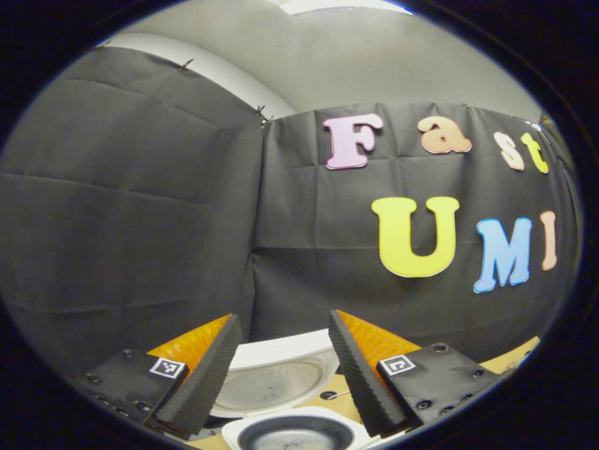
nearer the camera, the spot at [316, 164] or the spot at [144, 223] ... The spot at [144, 223]
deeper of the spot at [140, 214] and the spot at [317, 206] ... The spot at [317, 206]
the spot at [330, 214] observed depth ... 33.2 in
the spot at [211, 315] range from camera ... 27.2 in
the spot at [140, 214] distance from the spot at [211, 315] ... 21.0 in
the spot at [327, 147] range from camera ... 37.2 in
